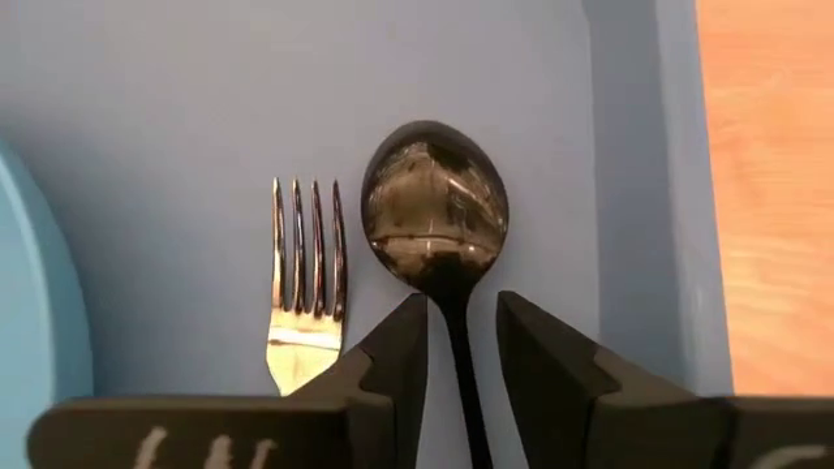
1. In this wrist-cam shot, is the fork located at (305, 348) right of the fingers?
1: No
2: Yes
1: No
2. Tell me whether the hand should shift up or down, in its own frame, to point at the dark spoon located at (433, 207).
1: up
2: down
1: up
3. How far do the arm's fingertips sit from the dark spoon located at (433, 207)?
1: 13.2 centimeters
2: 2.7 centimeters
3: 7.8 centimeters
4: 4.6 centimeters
2: 2.7 centimeters
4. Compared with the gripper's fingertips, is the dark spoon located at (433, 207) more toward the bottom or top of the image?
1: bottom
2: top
2: top
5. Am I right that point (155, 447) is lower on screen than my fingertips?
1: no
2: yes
2: yes
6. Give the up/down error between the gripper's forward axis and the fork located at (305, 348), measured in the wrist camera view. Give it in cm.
down 1.2 centimeters
